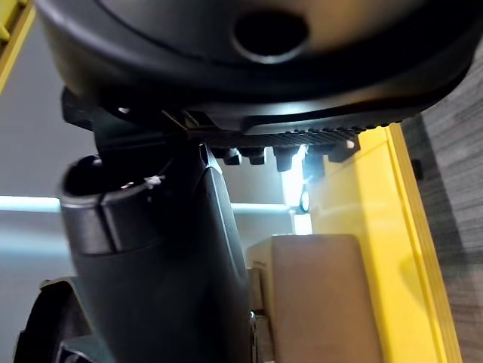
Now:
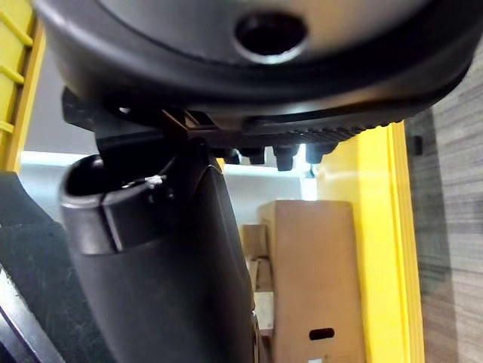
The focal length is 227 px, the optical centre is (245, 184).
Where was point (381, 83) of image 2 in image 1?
on the gripper
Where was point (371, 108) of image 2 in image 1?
on the gripper
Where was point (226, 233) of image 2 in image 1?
on the gripper
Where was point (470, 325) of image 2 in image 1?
out of view
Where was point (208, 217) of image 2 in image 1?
on the gripper
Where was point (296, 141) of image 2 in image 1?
on the gripper
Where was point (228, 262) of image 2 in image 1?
on the gripper
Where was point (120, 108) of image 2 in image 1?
on the gripper
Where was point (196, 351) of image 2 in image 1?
on the gripper
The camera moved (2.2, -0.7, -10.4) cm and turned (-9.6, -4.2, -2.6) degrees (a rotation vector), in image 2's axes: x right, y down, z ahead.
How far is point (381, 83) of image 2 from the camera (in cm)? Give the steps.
Same point in image 1: it moves with the camera, so can't triangulate
Depth: about 5.2 cm
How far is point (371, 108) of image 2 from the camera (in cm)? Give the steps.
Same point in image 1: it moves with the camera, so can't triangulate
Depth: about 6.0 cm
